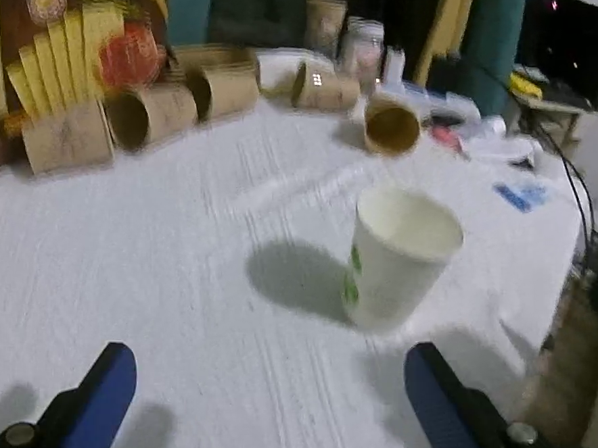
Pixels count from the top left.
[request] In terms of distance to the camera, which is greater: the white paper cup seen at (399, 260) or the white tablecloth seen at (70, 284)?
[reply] white tablecloth
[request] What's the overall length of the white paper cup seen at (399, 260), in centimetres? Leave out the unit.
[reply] 9.6
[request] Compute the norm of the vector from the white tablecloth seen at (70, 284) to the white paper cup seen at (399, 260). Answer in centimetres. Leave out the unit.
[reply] 22.6
